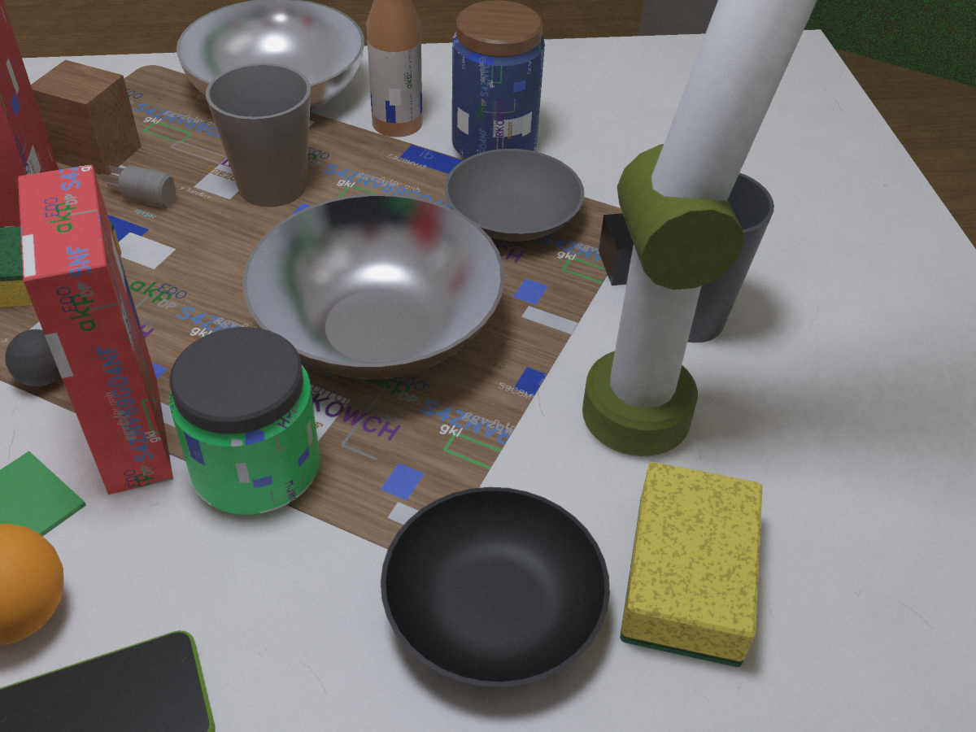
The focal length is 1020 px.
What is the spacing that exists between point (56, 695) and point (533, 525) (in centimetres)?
28.6

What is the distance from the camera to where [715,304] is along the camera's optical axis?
738 millimetres

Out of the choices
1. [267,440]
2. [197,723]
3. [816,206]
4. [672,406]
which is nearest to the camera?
[197,723]

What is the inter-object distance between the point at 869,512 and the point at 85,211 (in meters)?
0.52

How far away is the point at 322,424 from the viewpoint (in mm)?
703

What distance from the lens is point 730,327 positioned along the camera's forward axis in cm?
78.5

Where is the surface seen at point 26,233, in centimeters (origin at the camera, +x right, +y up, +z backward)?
(-24.8, 7.1, -54.8)

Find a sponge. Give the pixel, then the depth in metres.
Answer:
[694, 565], 0.591 metres

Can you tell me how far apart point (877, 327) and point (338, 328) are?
41.5cm

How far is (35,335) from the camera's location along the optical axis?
2.292 ft

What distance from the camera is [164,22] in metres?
2.94

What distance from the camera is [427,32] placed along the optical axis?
294.5 centimetres

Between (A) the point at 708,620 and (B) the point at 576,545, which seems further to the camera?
(B) the point at 576,545

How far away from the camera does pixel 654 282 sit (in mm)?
582

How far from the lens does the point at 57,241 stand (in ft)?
1.78

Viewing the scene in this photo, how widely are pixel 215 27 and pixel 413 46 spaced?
23.2cm

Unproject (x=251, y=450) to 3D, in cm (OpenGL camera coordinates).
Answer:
(-13.9, -4.9, -59.9)

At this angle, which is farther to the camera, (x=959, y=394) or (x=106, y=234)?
(x=959, y=394)
